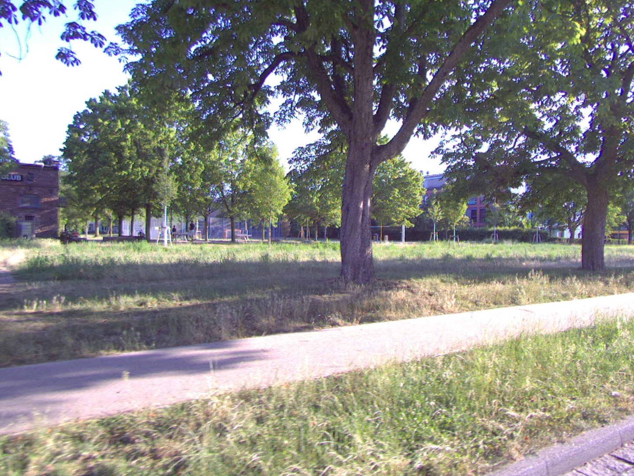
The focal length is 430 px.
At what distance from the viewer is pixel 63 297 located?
699cm

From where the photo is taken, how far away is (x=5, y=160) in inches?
1277

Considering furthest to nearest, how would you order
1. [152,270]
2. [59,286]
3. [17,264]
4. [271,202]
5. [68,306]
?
[271,202], [17,264], [152,270], [59,286], [68,306]

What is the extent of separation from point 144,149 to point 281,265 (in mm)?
18567

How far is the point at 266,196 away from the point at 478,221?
58.7 metres

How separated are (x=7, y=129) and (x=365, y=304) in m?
36.9

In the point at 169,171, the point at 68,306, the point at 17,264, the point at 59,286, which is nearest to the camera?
the point at 68,306

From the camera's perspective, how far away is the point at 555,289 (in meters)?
10.3

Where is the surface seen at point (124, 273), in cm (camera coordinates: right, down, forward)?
(-447, 80, 974)

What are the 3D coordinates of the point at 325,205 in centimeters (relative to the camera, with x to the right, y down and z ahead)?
(97, -369, 5089)

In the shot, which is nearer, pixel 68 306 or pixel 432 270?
pixel 68 306

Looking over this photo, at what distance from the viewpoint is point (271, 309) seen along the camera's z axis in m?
6.85

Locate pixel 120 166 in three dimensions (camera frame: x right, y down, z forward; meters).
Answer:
(-13.14, -4.59, 27.94)

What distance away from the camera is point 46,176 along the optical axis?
3804 cm

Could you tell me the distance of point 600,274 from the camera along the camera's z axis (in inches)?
495

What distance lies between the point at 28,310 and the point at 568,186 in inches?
657

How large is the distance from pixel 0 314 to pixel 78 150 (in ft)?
80.3

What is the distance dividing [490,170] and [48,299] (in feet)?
45.6

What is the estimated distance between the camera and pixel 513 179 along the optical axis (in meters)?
15.5

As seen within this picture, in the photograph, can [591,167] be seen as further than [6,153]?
No

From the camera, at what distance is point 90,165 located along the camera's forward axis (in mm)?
29839

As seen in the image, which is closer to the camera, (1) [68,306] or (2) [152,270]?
(1) [68,306]

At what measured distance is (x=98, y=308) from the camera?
6355 mm
